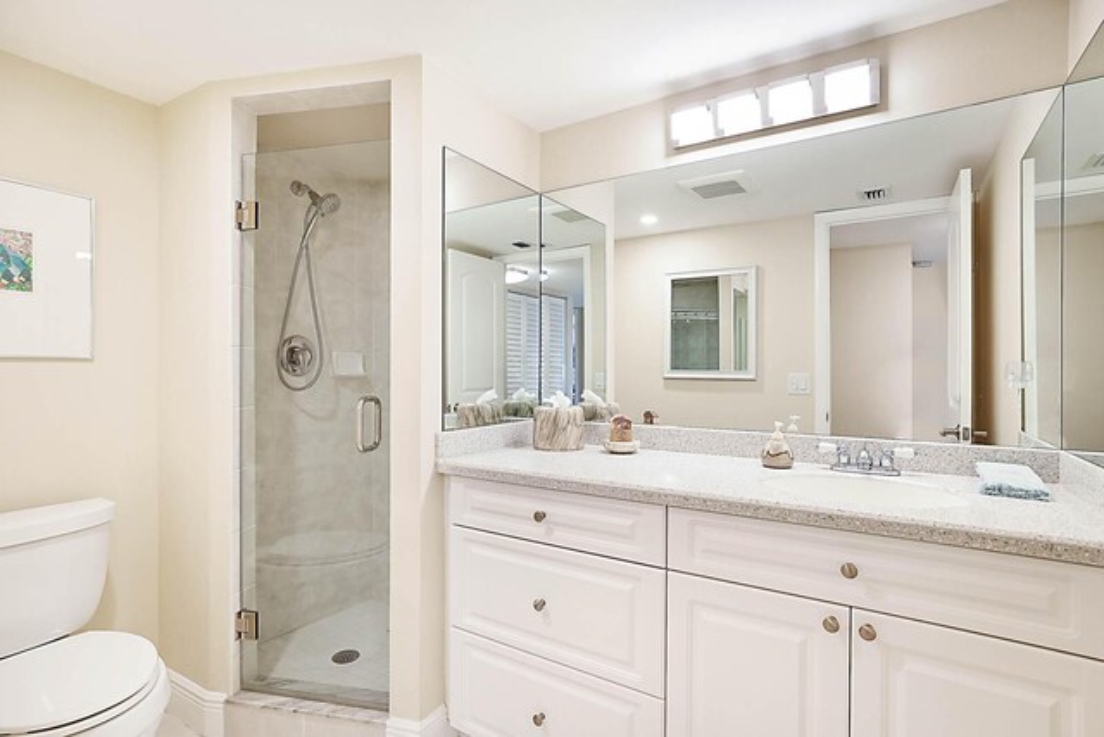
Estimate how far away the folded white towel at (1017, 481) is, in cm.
136.2
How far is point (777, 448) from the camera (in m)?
1.766
